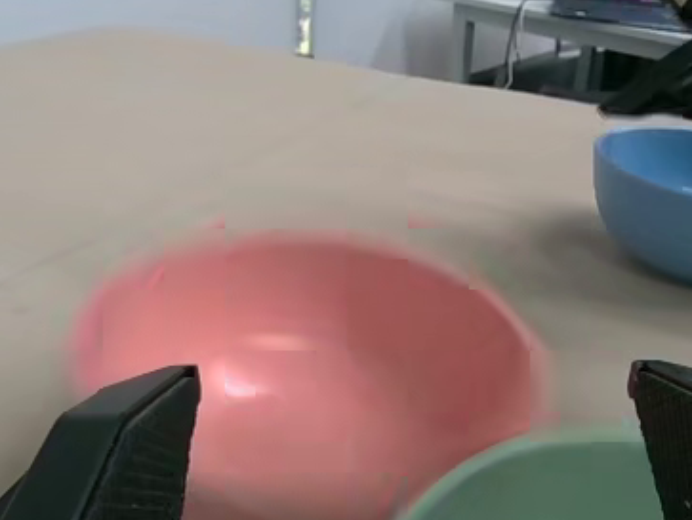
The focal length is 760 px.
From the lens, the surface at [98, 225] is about 40.5 centimeters away.
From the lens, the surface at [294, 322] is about 28.4 centimeters away.
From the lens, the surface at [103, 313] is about 24.0 centimeters away.
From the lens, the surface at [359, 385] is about 26.7 centimeters away.
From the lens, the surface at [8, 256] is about 36.8 centimeters away.
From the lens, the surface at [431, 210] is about 45.2 centimeters away.
